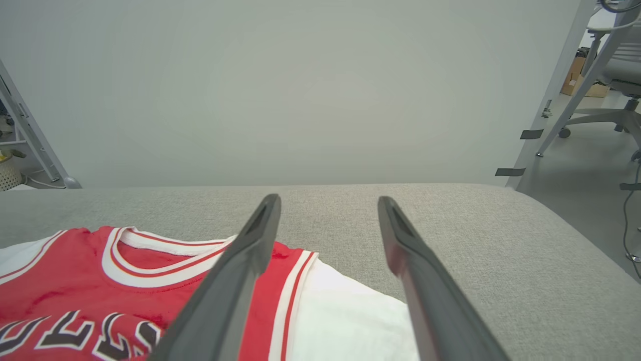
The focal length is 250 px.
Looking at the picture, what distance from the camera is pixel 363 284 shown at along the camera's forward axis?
0.22 m

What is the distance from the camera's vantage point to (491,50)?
1.345 ft

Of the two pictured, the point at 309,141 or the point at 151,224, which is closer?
the point at 151,224

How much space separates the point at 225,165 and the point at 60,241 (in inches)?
13.39

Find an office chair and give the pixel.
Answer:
(609, 70)

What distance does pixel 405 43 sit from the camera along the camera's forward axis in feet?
1.36

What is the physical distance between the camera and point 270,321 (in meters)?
0.19

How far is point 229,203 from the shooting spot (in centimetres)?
32.6

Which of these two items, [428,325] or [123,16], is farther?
[123,16]

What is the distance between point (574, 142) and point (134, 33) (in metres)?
2.47

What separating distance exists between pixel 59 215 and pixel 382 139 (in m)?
0.52

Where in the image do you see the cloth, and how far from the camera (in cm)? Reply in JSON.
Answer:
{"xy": [345, 321], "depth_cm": 18.9}

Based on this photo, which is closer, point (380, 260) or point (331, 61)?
point (380, 260)

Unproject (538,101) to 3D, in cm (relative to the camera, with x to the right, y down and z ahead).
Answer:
(41.1, -14.6, 44.8)

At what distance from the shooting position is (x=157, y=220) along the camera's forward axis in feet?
0.96

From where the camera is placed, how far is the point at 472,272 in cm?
23.1

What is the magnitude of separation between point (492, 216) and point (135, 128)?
2.249ft

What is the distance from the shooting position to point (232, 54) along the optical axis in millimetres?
442

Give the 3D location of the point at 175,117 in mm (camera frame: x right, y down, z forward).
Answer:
(-305, -131, 515)
